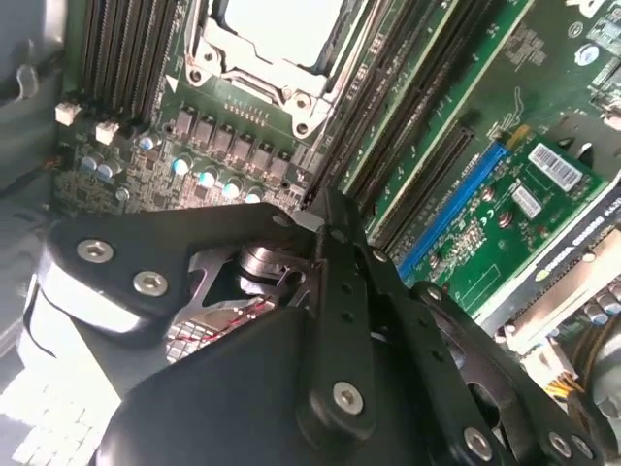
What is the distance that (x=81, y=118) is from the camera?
184 mm

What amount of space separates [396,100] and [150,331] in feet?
0.479

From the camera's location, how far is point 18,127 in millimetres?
180

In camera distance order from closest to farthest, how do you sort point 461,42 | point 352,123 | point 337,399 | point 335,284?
point 337,399, point 335,284, point 461,42, point 352,123

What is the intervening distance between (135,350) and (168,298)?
12 mm

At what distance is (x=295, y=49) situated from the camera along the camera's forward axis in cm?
16.5

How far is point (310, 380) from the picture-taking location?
67 millimetres

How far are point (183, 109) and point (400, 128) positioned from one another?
104mm

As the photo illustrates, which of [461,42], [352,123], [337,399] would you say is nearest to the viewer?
[337,399]

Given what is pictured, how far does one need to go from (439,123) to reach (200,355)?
0.139m

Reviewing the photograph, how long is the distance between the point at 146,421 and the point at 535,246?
12.7 centimetres

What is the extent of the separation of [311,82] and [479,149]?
86 mm

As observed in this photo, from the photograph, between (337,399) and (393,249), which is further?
(393,249)

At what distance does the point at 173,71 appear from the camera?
18.2 centimetres

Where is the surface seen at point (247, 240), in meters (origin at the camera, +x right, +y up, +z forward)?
(-0.017, -0.003, 0.105)

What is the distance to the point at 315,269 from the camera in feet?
0.345

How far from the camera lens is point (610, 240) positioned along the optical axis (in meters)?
0.192

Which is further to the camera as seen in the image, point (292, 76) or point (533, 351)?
point (533, 351)

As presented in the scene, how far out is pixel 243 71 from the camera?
0.568 feet

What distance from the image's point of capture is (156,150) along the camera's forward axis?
20.3 cm

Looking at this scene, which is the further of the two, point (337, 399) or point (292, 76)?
point (292, 76)

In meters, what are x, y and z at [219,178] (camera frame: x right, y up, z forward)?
(-0.048, 0.028, 0.206)

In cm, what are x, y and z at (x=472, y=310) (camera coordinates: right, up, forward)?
(6.2, -3.1, 14.6)
